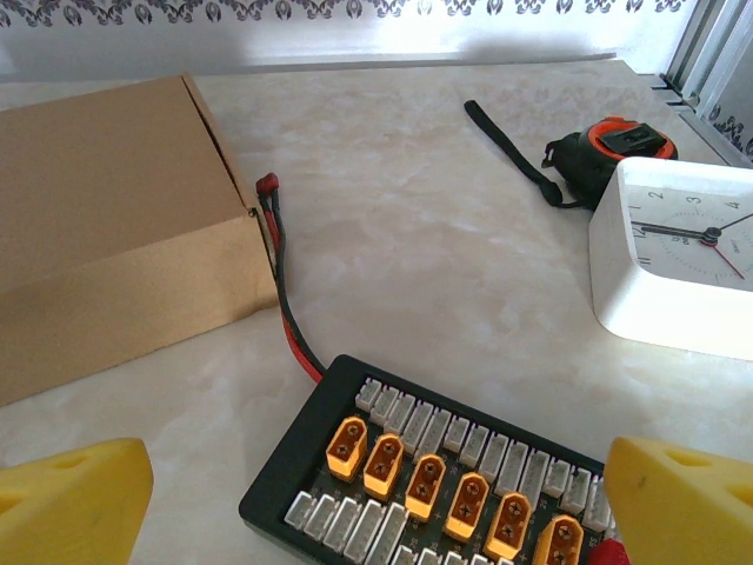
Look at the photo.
From the fingertips, the distance to the orange-black tape measure at pixel (612, 147) comes to 229 mm.
The sideways correction needed to align the end effector with the black connector board at pixel (435, 471) is 18 mm to the right.
Laterally, the white clock at pixel (682, 253) lies away from the gripper tips by 133 mm to the right.
